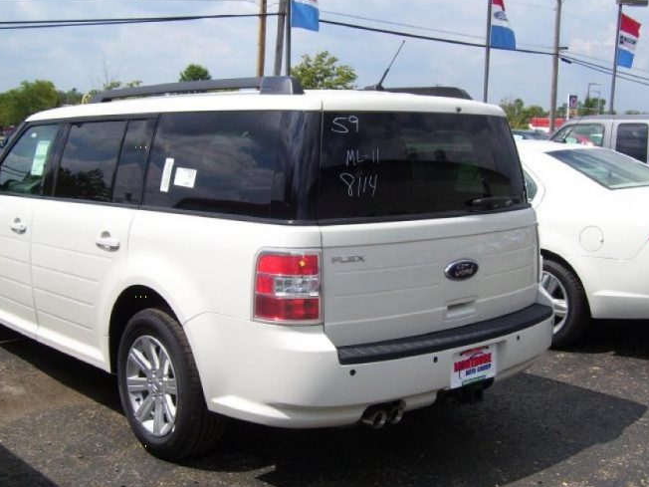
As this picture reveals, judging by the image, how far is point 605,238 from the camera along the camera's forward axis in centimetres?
553

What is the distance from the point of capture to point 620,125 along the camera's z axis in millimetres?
9594

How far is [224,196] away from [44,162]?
1.98m

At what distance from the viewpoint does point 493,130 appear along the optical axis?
409 cm

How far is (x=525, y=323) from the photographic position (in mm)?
3904

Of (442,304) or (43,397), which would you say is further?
(43,397)

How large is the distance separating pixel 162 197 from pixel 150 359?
835 millimetres

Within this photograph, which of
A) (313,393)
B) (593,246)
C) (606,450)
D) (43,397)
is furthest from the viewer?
(593,246)

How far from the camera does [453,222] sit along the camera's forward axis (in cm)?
361

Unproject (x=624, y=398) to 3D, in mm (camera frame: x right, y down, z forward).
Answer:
(1957, 1013, 4795)

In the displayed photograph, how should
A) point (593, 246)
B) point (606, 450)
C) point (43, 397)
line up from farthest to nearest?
point (593, 246)
point (43, 397)
point (606, 450)

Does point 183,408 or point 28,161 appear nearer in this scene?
point 183,408

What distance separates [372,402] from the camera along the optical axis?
10.7ft

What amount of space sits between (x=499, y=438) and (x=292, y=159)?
2068mm

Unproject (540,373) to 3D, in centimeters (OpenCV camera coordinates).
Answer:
(155, 94, 530)

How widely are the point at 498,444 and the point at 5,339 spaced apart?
405cm

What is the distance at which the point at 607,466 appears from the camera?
3.79m

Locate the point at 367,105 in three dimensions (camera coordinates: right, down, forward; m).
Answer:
(0.20, -0.65, 3.45)

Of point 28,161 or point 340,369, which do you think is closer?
point 340,369

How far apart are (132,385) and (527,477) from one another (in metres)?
2.09

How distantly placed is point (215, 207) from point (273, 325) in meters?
0.69

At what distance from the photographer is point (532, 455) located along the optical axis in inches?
155

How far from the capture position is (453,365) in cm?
350
